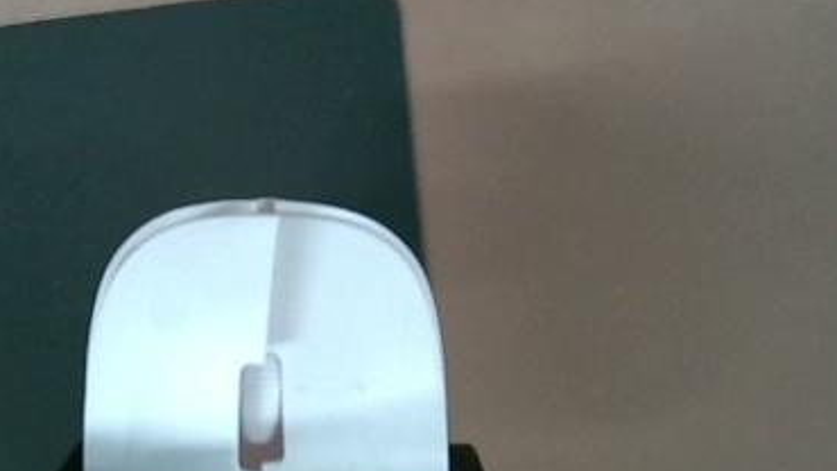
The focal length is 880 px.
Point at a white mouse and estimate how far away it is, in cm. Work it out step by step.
Location: (268, 388)
Endpoints: (84, 457), (446, 457)
Size in the image = 446 - 84 = 362 px
Real size: about 5.5 cm
Depth = focal length * real size / size in the image = 880 * 5.5 / 362 = 13.4 cm
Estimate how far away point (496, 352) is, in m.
0.288
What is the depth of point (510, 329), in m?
0.286
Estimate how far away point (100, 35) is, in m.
0.265
